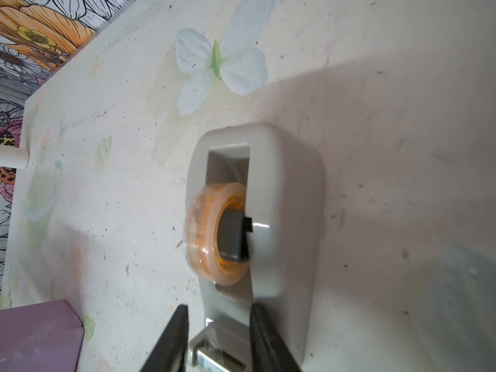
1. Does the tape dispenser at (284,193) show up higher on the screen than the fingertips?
yes
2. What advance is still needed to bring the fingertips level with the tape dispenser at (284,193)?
about 0.008 metres
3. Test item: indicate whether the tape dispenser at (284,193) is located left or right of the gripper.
right
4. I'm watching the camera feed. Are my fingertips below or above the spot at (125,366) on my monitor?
above
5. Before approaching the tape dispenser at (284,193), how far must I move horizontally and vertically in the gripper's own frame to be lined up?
right: 0.025 metres, up: 0.054 metres
